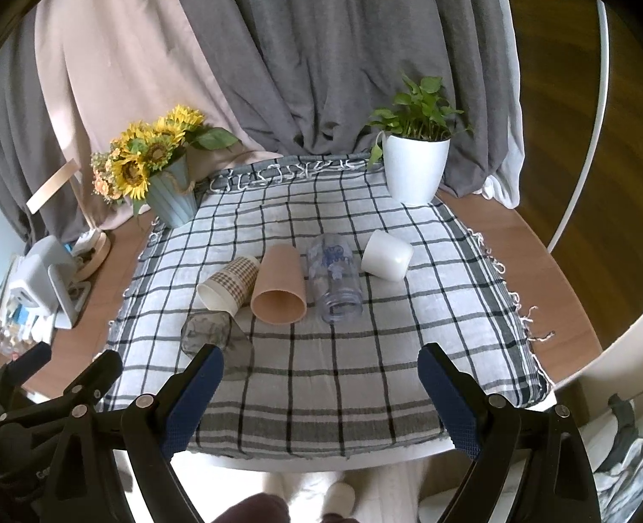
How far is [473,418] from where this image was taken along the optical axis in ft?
0.198

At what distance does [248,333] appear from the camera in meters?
0.358

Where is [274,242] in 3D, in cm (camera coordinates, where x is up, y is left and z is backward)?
(3.6, 8.8, -48.9)

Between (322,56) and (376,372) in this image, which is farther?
(322,56)

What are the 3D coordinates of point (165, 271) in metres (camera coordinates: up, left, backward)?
(-0.016, 0.316, -0.466)

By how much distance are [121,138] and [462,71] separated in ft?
2.295

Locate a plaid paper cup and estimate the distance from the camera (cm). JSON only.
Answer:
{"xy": [228, 284], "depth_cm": 34.9}

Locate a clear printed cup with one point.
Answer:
[334,277]

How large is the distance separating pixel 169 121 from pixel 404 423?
2.196 ft

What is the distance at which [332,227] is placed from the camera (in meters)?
0.501

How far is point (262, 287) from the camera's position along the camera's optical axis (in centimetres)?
32.7

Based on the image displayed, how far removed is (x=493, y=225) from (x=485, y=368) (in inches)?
13.13

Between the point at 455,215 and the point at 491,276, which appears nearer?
the point at 491,276

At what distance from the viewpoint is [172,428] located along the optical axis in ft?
0.206

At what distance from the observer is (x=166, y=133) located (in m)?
0.424

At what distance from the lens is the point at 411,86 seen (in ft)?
1.313

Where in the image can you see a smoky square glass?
(208,332)

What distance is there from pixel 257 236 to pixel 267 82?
33.9 cm

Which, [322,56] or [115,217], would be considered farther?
[115,217]

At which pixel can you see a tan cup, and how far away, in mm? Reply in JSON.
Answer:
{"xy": [279, 285], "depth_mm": 323}

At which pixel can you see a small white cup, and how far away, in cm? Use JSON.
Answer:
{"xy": [387, 254], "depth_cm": 36.2}

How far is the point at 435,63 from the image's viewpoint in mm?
386
